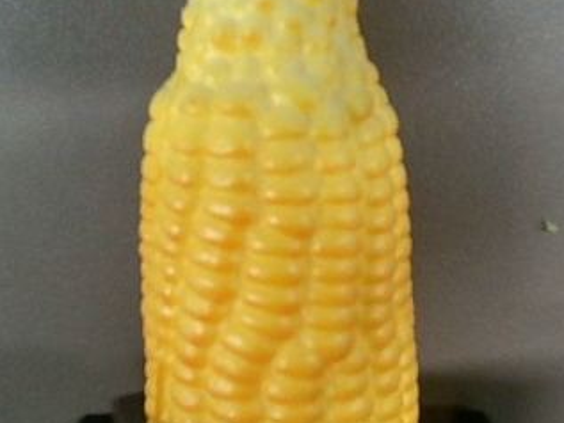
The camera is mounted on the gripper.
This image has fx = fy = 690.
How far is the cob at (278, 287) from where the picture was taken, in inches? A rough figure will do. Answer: It's 4 inches away.
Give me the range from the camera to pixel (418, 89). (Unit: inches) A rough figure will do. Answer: Roughly 5 inches from the viewpoint.
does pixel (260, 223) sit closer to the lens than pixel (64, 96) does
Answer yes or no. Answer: Yes
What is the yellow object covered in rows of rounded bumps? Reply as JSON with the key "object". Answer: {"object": "toy corn cob"}
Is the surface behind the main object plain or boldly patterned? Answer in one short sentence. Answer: The surface behind it is plain.
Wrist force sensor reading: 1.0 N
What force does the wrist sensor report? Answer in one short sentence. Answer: The wrist force sensor reports 1.0 N.
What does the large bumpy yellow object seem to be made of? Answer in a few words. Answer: Shiny moulded plastic
